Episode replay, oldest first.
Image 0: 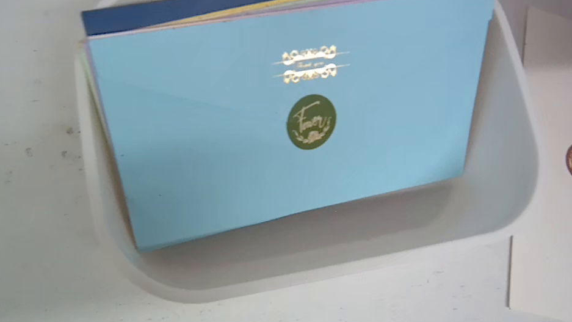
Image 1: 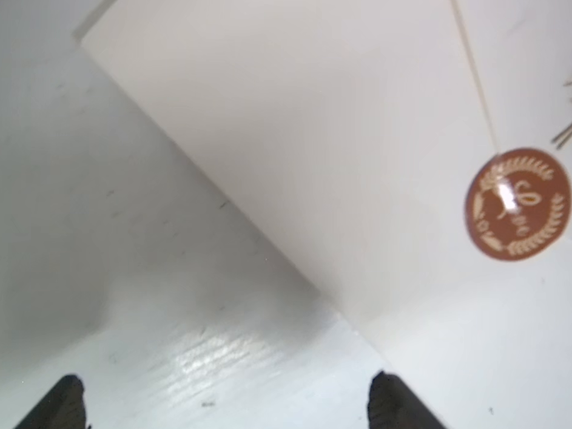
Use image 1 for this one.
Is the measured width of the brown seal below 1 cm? No.
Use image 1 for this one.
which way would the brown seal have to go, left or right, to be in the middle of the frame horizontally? Left.
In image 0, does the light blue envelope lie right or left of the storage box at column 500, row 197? Left.
